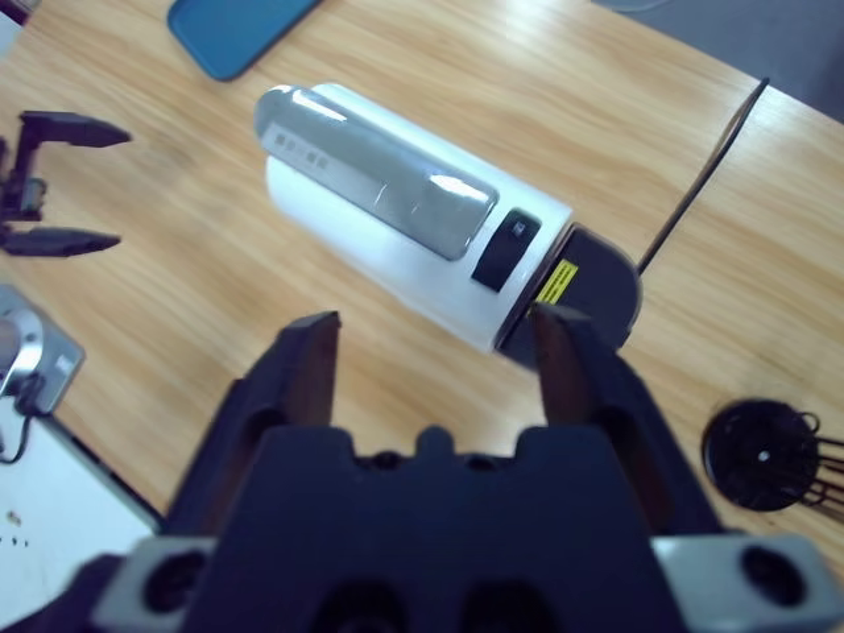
the black button major axis length	4.7 centimeters
true width of the black button	2.0 centimeters
measured distance the white machine located at (450,231) to the black button located at (517,231)	3.9 centimeters
depth reading for the black button	22.6 centimeters
